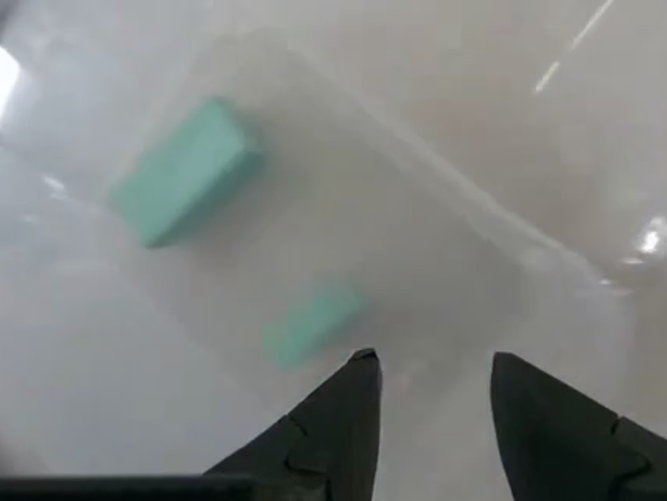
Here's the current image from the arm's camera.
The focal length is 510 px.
Can the hand, opened 8 centimeters, get around the small teal block near (198, 168)? Reply YES or NO.
Answer:
YES
